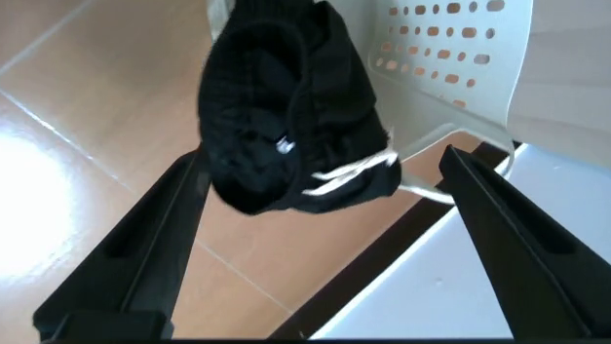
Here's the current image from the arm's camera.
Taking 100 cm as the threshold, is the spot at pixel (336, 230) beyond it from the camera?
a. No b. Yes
a

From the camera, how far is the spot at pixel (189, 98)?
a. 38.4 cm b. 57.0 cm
b

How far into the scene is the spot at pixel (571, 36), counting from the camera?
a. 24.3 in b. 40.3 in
a

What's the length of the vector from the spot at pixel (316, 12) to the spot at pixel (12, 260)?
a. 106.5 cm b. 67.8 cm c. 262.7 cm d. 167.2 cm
b

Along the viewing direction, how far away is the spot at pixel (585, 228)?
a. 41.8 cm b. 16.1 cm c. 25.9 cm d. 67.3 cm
d

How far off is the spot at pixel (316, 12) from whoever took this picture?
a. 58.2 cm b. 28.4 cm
b

